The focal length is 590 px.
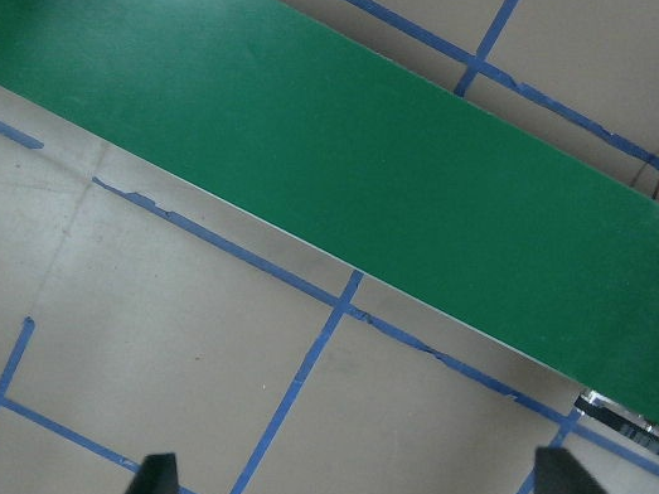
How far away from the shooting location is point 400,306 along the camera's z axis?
529mm

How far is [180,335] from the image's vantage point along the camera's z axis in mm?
536

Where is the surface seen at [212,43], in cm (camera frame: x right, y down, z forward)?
(-8.7, -15.0, 43.0)

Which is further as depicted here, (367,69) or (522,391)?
(522,391)

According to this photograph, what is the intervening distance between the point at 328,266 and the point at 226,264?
0.092m

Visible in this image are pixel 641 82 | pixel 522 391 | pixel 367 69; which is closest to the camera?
pixel 367 69

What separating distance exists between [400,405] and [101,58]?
38.8 centimetres

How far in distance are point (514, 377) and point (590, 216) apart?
0.172m

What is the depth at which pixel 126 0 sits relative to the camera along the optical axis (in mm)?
427

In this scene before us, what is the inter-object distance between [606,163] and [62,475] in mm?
580

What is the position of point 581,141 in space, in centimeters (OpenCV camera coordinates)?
(21.3, -8.9, 50.5)

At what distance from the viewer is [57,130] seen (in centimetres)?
50.9

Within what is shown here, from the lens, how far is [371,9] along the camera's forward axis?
19.35 inches

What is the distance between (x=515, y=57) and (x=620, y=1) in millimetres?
92

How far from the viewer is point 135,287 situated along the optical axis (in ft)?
1.737

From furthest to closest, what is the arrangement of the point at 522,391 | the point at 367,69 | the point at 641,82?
1. the point at 522,391
2. the point at 641,82
3. the point at 367,69

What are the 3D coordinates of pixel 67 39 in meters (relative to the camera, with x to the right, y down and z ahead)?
(-0.196, -0.155, 0.432)

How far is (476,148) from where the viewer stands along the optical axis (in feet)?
1.437

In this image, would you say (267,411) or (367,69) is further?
(267,411)

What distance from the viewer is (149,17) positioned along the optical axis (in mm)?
428

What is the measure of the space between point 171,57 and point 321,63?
11.2 cm

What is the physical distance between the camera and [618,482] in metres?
0.553
